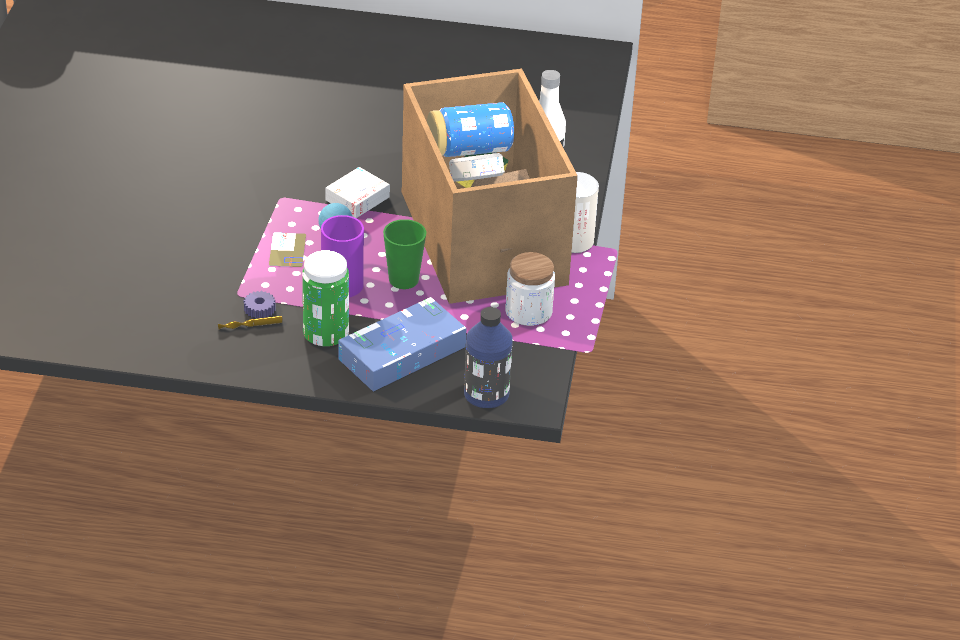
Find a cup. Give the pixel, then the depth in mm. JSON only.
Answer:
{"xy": [404, 252], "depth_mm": 3655}

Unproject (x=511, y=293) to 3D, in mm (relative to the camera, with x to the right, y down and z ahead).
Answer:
(49, -41, 3628)

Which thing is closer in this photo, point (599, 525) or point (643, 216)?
point (599, 525)

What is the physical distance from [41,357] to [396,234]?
1.936 feet

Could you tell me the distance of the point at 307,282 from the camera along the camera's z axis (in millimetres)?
3528

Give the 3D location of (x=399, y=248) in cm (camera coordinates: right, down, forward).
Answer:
(-12.6, -11.2, 365.0)

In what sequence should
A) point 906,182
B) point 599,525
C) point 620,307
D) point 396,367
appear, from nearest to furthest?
1. point 396,367
2. point 599,525
3. point 620,307
4. point 906,182

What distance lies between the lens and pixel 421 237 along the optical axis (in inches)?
145.37

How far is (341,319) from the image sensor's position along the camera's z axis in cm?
357.4

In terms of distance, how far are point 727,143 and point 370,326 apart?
5.673ft

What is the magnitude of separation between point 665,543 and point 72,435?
3.662 ft

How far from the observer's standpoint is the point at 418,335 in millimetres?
3568

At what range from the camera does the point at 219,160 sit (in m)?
3.960

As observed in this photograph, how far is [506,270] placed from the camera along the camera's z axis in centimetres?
368.1

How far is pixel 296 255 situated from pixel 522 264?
394mm

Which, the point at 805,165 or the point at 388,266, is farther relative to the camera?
the point at 805,165

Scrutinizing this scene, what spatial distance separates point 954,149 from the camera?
510.1 cm

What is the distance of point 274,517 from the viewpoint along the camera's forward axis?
4.179 metres
